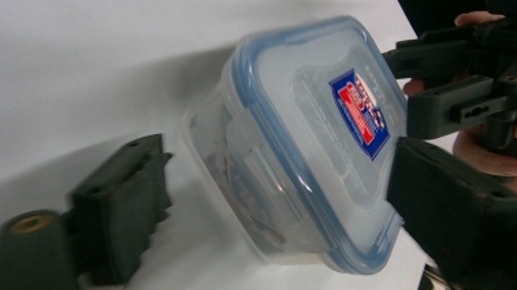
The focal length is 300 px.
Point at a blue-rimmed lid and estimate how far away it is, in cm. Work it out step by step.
Pixel: (317, 92)
Opposite edges: (283, 31), (396, 234)
Size in pixels = √((396 − 283)² + (234 − 31)²) = 232 px
Actual size ≈ 8.4 cm
Distance = focal length × actual size / size in pixels = 300 × 8.4 / 232 = 10.9 cm
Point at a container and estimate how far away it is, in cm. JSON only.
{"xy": [296, 127], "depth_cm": 8.9}
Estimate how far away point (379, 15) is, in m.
0.382
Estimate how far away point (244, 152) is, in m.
0.091
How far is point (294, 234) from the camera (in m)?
0.094
